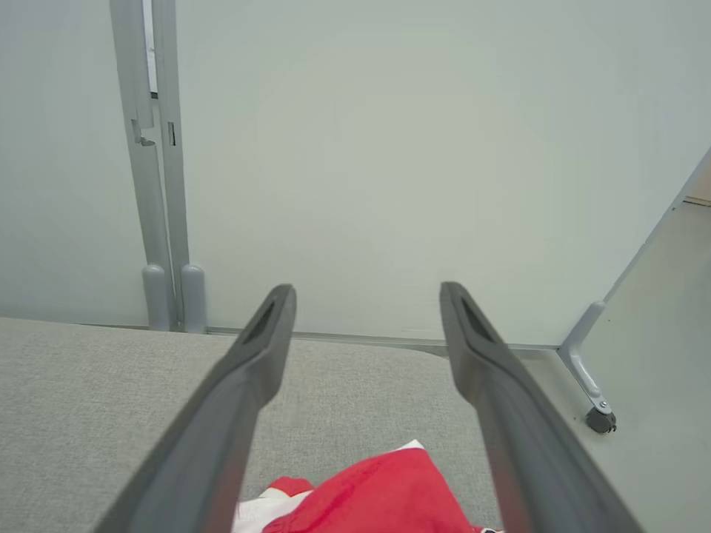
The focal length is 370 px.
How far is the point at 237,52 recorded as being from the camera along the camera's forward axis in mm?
497

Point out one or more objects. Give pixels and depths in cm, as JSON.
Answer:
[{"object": "floor", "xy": [709, 355], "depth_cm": 120.9}, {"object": "caster", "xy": [598, 417], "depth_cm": 84.4}, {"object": "garment", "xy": [384, 488], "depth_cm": 22.4}]

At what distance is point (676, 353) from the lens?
1.18 metres

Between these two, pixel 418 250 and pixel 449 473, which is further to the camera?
pixel 418 250

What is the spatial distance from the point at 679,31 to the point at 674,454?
2.939 feet

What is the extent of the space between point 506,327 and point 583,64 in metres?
0.54

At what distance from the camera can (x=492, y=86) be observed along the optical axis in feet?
1.82

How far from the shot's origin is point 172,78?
0.50 m

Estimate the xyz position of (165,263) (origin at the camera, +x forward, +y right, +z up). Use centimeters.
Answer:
(65.1, -34.2, 0.4)

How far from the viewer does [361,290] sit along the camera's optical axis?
29.13 inches

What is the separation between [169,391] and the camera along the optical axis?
1.053 feet

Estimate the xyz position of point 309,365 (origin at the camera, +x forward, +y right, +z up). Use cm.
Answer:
(38.2, -4.8, -10.4)

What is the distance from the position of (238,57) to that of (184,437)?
0.56 meters

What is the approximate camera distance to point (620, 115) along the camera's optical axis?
59.6 cm

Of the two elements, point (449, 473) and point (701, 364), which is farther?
point (701, 364)

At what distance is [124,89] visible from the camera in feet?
1.63

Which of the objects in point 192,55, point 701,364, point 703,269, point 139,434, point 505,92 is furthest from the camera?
point 703,269

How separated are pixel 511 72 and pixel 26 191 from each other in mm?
771
